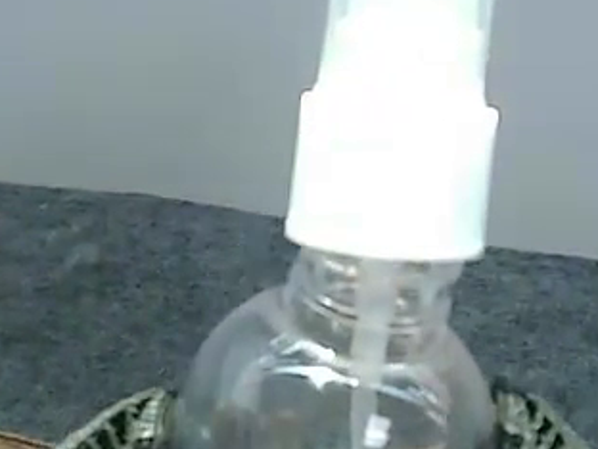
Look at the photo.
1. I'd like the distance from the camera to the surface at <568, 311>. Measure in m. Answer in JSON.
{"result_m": 0.258}
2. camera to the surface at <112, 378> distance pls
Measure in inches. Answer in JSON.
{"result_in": 8.8}
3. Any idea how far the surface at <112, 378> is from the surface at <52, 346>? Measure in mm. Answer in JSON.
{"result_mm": 21}
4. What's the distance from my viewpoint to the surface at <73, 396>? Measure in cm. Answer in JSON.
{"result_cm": 21.7}
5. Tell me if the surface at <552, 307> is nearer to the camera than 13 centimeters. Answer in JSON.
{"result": false}
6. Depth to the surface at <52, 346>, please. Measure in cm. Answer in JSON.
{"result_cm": 23.1}
